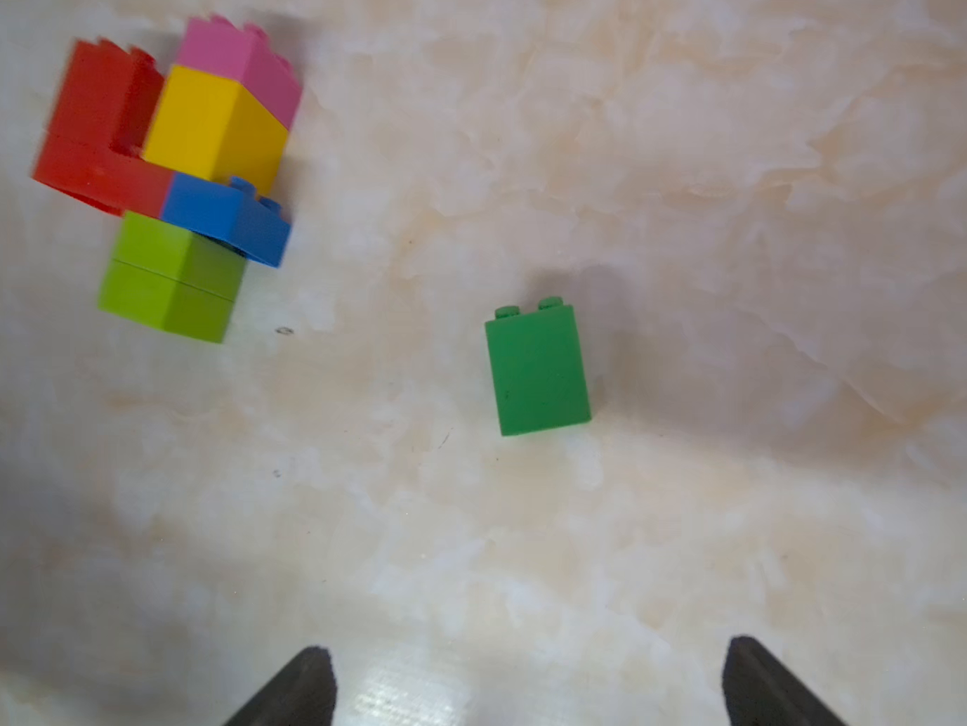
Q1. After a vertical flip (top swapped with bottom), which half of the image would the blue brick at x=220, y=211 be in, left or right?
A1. left

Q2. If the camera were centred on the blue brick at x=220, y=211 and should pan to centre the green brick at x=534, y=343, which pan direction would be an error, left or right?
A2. left

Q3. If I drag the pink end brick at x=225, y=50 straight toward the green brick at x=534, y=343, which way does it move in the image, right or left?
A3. right

